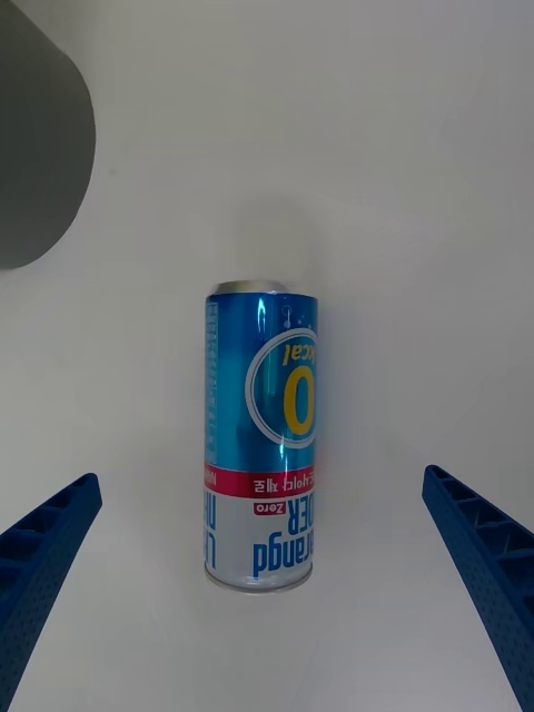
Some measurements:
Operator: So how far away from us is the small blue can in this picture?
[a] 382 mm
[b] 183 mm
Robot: b
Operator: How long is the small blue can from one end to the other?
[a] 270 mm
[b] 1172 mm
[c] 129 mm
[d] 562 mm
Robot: c
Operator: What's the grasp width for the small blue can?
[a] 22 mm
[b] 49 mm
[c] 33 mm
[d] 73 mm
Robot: b
